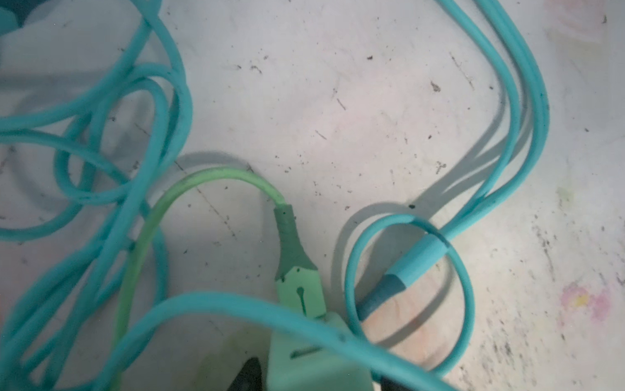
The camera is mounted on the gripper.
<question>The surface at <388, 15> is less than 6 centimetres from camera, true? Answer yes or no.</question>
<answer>no</answer>
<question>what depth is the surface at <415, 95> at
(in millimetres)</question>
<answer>118 millimetres</answer>
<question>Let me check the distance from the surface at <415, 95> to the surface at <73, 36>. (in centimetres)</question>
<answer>12.8 centimetres</answer>
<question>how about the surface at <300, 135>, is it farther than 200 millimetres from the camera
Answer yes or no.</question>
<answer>no</answer>
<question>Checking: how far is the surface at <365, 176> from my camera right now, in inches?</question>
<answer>4.4 inches</answer>
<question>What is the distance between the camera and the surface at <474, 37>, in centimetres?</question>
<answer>12.3 centimetres</answer>
